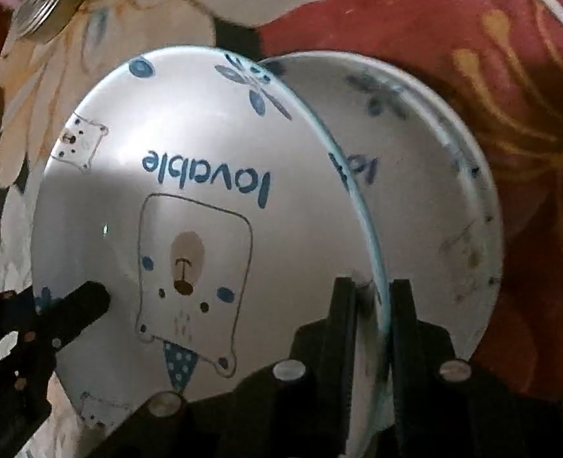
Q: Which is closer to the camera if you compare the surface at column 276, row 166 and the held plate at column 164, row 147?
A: surface at column 276, row 166
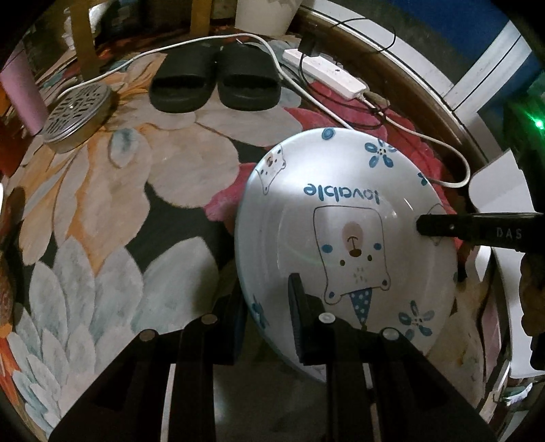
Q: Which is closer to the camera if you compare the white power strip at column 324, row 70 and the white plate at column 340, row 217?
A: white plate
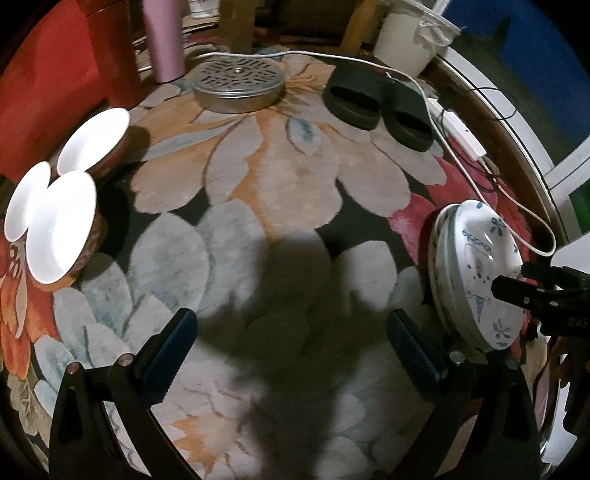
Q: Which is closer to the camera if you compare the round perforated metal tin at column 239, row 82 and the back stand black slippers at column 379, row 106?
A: round perforated metal tin
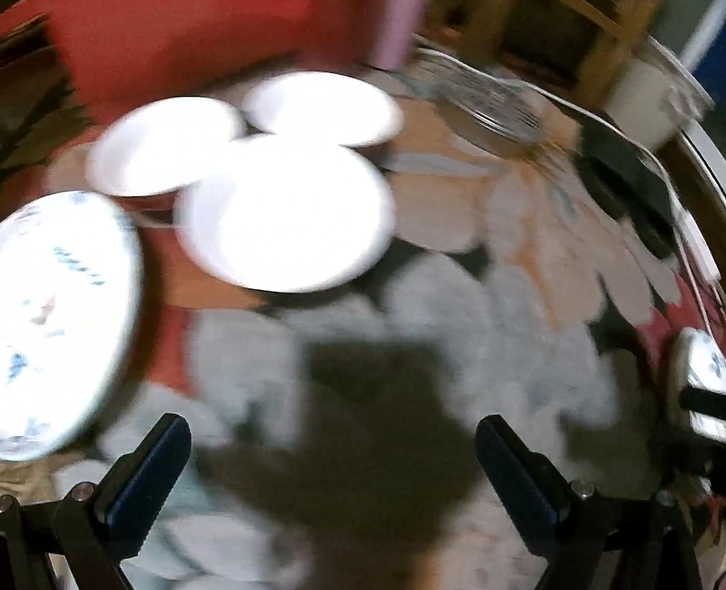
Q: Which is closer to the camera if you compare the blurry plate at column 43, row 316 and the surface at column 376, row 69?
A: blurry plate at column 43, row 316
